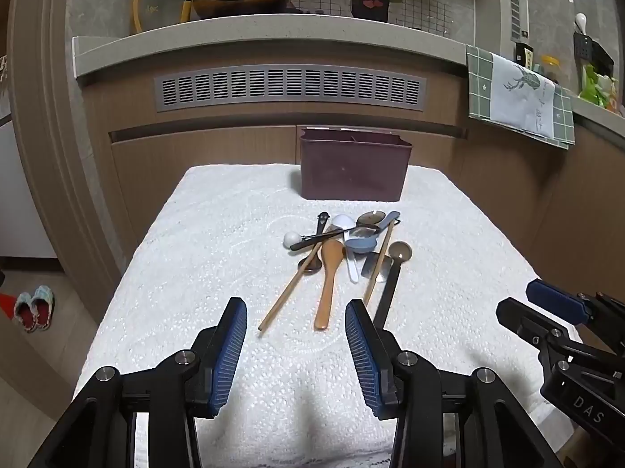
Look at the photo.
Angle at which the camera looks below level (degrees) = 35
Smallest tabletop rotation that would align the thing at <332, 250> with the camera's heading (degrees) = 2
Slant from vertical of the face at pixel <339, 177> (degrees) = 1
